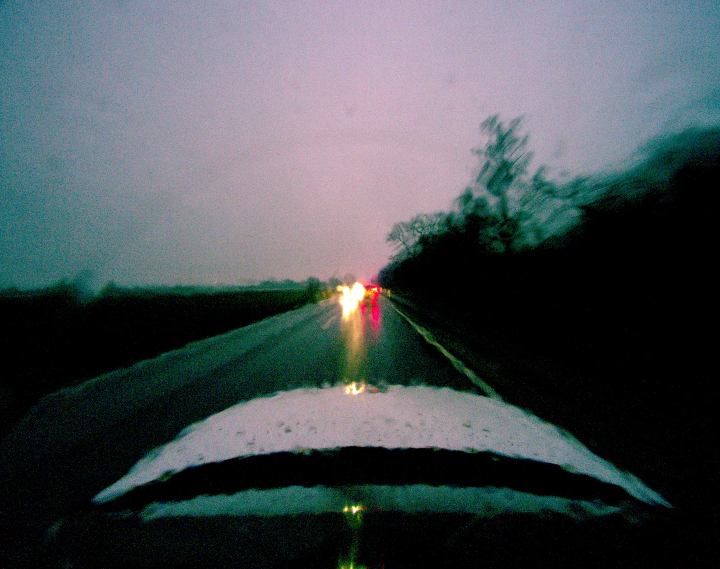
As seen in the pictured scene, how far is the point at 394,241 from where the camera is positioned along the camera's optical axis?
40.3 m

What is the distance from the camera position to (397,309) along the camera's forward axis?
1655 cm

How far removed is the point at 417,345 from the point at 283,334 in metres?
4.29

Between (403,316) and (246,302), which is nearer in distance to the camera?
(403,316)

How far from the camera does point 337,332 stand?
333 inches

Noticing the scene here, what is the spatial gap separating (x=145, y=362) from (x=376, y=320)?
18.8m

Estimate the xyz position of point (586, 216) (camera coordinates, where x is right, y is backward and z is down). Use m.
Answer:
(8.61, -10.46, -2.55)

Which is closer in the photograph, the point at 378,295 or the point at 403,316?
the point at 403,316

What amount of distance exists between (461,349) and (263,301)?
41.4 metres

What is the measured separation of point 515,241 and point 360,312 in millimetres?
13048

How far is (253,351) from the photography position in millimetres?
6694

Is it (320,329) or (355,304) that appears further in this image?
(355,304)

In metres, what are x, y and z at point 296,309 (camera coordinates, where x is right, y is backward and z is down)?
(-4.72, -18.58, 1.83)

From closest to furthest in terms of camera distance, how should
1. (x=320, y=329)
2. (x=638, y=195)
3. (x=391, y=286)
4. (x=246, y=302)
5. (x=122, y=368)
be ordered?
1. (x=122, y=368)
2. (x=320, y=329)
3. (x=638, y=195)
4. (x=391, y=286)
5. (x=246, y=302)

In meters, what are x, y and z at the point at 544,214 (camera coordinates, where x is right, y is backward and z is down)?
(11.29, -16.98, -4.28)

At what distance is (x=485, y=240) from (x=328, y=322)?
1262 cm

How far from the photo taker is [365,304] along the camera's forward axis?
78.8 ft

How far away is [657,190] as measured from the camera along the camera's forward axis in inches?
359

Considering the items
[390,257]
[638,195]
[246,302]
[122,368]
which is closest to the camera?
[122,368]

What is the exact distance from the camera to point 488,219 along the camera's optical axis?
2109cm

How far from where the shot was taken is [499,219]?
60.6 feet

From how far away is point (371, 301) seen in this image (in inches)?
943

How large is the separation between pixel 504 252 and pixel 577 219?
7410 mm
